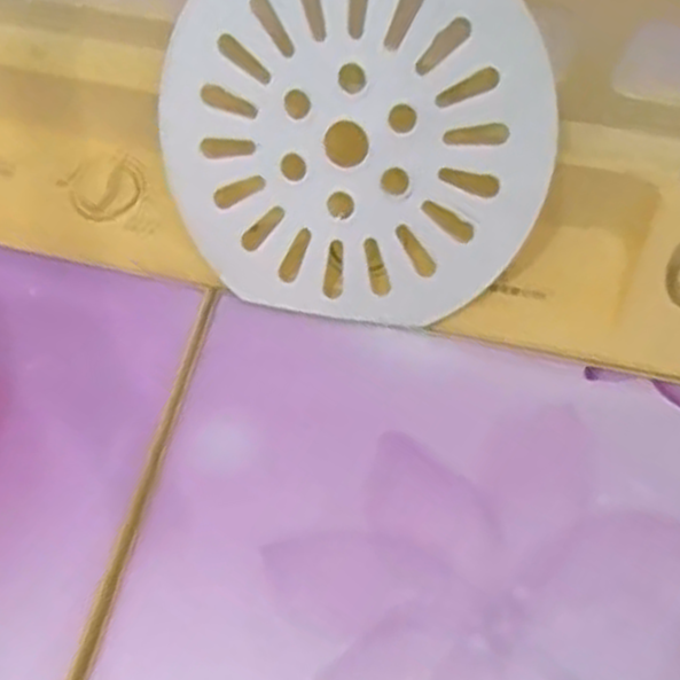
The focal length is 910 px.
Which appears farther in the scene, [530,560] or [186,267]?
[186,267]

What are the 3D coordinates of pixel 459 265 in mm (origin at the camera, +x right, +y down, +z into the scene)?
(73, -44, 564)

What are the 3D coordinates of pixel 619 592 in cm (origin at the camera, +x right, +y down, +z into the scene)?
(15.5, 13.9, 48.6)

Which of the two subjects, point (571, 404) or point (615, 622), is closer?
point (615, 622)

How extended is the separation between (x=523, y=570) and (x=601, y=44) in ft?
0.987

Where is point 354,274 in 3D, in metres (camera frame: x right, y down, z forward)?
(0.010, -0.038, 0.568)

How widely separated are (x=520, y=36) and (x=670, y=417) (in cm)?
23.1

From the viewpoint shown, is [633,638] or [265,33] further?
[265,33]

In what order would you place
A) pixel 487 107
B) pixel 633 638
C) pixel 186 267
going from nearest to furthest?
pixel 633 638
pixel 487 107
pixel 186 267

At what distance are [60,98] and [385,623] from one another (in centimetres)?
40.5

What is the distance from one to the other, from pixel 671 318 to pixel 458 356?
0.132 meters

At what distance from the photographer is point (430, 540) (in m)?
0.515

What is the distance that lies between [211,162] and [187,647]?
28.9cm

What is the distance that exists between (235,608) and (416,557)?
10.7cm

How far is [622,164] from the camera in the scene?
560mm

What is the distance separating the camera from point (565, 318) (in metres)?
0.576

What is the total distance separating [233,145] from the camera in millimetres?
565

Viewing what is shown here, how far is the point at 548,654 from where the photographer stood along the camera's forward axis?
1.565 feet

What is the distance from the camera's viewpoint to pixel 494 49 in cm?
51.5

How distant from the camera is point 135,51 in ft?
2.015

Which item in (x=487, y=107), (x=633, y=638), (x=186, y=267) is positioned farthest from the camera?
(x=186, y=267)

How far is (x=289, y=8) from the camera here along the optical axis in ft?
1.724

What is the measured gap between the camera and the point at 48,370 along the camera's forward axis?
0.577m
